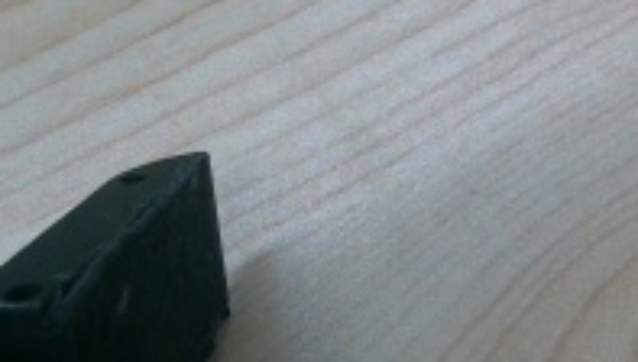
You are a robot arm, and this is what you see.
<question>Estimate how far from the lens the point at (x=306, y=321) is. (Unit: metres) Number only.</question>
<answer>0.103</answer>
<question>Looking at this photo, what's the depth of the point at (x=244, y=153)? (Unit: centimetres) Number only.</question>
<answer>11.7</answer>
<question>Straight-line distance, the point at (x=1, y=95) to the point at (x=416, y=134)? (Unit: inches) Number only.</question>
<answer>2.7</answer>
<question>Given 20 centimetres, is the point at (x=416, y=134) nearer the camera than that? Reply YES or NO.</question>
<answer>YES</answer>
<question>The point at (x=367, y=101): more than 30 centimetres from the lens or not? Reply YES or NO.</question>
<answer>NO</answer>
